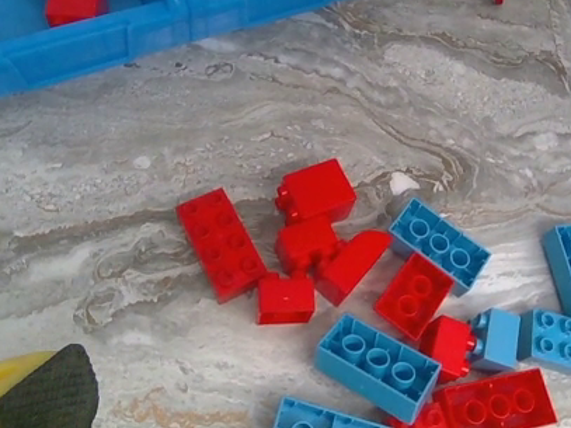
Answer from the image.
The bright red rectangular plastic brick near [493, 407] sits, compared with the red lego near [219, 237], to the right in the photo.
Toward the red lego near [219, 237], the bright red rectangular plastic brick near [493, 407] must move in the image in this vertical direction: up.
